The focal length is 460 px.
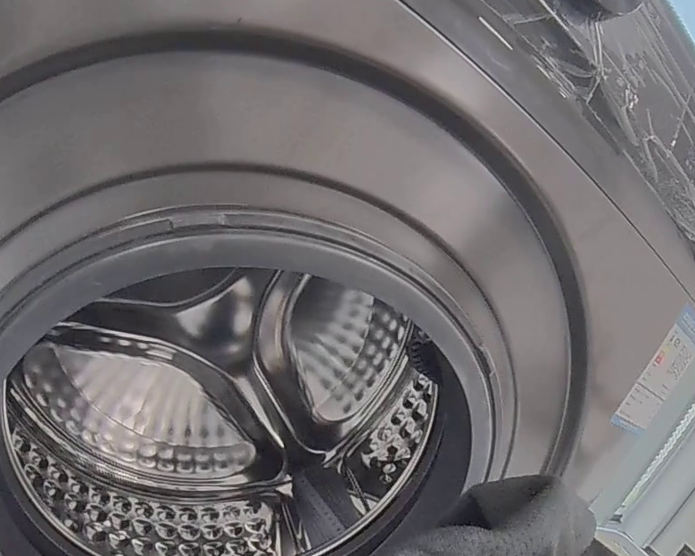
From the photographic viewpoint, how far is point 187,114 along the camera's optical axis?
0.178m

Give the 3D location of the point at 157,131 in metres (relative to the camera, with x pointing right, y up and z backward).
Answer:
(-0.073, 0.057, -0.177)

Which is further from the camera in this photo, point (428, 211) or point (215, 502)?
point (215, 502)

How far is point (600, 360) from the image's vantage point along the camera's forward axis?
0.913 feet

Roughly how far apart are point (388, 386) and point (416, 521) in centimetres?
27.6

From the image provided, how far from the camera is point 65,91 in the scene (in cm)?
16.1

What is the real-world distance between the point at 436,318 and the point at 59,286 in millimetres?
169

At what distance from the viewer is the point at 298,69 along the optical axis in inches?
7.16

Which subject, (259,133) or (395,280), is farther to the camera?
(395,280)

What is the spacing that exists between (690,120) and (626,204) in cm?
7.2

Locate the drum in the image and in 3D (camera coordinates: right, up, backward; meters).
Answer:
[199, 435], at (-0.183, -0.181, -0.534)

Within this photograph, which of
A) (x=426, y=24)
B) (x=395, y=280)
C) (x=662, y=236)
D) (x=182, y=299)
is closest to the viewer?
(x=426, y=24)

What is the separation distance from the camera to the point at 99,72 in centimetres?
16.2

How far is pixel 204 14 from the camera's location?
0.530ft

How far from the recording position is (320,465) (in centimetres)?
60.0

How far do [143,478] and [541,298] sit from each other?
486 millimetres

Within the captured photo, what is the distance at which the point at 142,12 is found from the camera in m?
0.155

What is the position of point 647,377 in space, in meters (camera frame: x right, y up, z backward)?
(0.229, -0.071, -0.301)
